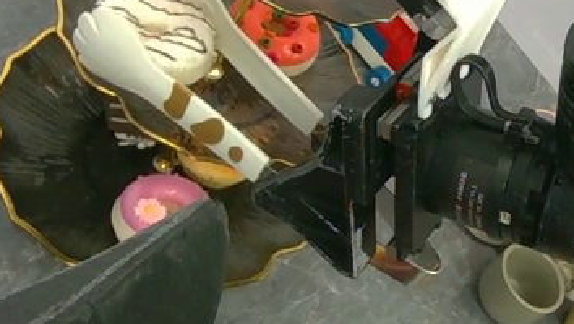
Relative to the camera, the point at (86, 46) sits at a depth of 397 mm.
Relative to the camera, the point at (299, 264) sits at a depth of 575 mm.
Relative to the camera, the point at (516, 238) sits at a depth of 301 mm.
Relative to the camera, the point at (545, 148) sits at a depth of 291 mm.
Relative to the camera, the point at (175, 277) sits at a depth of 127 mm.
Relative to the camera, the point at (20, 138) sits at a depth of 514 mm.
